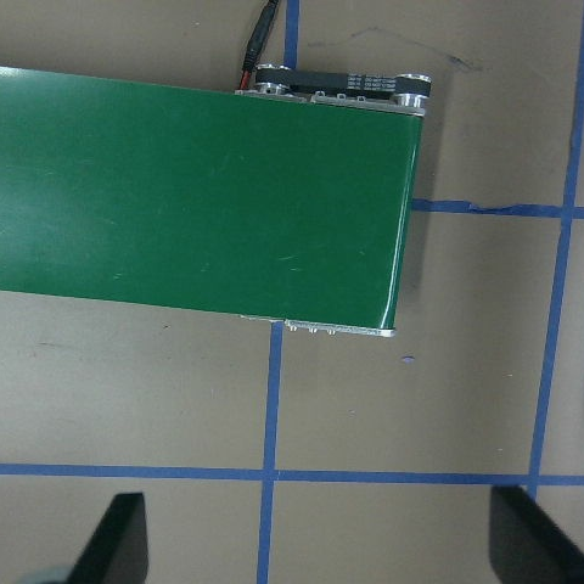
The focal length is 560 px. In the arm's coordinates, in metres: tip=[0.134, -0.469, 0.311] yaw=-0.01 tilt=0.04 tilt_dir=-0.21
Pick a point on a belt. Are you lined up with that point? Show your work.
Belt: pixel (147, 183)
Where the gripper would land: (273, 323)
Offset right in the picture ≈ -0.087 m
Offset up in the picture ≈ 0.112 m
Picture right, in the arm's axes = (cos(yaw), sin(yaw)) = (cos(-0.01), sin(-0.01)) = (1.000, -0.010)
Picture up, in the arm's axes = (-sin(yaw), cos(yaw)) = (0.010, 1.000)
Move = offset right × picture right + offset up × picture up = -0.087 × (1.000, -0.010) + 0.112 × (0.010, 1.000) = (-0.086, 0.113) m
New position = tip + move = (0.134, -0.469) + (-0.086, 0.113) = (0.048, -0.356) m
Length of the move = √((-0.086)² + 0.113²) = 0.142 m
Lined up (within 0.02 m)? 0.142 ≥ 0.02, so no
